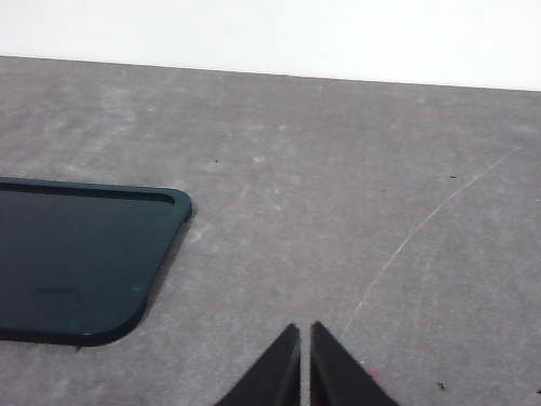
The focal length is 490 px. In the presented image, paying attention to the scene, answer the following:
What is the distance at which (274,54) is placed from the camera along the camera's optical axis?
2.215 ft

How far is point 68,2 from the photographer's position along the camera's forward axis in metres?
0.68

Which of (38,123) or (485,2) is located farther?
(485,2)

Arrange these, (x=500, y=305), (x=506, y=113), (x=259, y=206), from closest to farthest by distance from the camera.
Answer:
1. (x=500, y=305)
2. (x=259, y=206)
3. (x=506, y=113)

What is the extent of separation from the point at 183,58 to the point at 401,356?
1.814 ft

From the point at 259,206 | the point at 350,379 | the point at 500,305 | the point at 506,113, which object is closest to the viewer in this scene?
the point at 350,379

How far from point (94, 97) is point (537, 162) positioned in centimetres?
49.0

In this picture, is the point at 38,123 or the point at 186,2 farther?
the point at 186,2

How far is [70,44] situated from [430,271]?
23.71 inches

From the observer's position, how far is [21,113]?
54.4 centimetres

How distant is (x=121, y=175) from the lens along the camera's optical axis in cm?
43.1

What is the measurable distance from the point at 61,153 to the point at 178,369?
287mm

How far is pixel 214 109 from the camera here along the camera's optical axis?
1.872 ft

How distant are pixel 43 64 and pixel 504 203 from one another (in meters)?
0.61

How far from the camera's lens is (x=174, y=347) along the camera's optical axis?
0.874ft

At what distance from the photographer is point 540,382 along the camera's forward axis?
0.24 m

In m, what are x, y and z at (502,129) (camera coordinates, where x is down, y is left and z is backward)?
(-0.083, -0.261, -0.537)

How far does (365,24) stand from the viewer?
0.64 m

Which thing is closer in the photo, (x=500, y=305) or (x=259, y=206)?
(x=500, y=305)

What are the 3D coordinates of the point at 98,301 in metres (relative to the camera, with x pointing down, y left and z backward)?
(0.058, 0.101, -0.292)

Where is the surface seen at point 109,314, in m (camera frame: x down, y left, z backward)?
(0.064, 0.091, -0.282)

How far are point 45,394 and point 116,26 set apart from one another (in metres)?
0.56

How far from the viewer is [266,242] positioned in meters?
0.35
